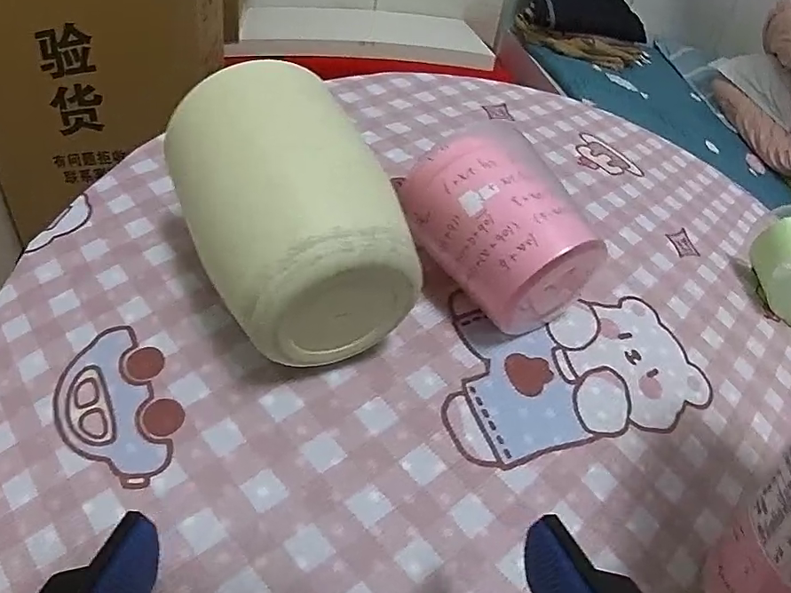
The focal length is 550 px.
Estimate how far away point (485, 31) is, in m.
1.38
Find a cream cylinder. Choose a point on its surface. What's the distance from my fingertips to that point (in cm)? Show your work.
Where the fingertips would meet: at (340, 518), depth ≈ 13.1 cm
Cream cylinder: at (294, 217), depth ≈ 15.5 cm
Ahead = object depth − fingertip depth = 15.5 − 13.1 = 2.4 cm
Right of the fingertips ≈ -1.4 cm
Down from the fingertips ≈ -8.1 cm
Straight-line distance = √(ahead² + right² + down²) = √(2.4² + (-1.4)² + (-8.1)²) = 8.6 cm
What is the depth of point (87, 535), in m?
0.16
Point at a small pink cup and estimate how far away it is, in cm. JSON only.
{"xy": [481, 201], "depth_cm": 19.1}
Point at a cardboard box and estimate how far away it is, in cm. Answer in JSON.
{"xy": [86, 1], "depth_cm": 64.1}
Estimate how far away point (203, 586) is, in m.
0.15
